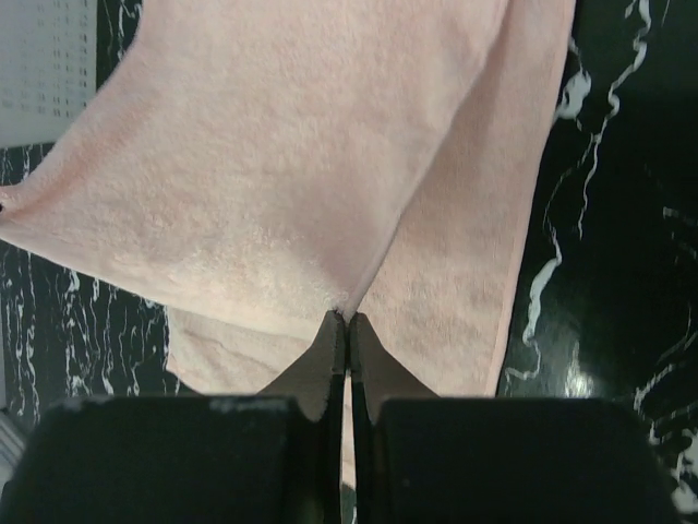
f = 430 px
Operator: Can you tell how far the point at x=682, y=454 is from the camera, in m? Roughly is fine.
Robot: 0.20 m
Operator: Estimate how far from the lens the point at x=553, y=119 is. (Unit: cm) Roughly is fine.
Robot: 21 cm
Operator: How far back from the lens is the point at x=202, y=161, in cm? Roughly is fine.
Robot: 27 cm
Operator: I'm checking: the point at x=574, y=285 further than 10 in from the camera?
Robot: no
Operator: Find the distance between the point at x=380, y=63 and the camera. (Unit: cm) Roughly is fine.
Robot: 23 cm
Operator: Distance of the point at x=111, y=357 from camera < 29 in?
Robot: yes
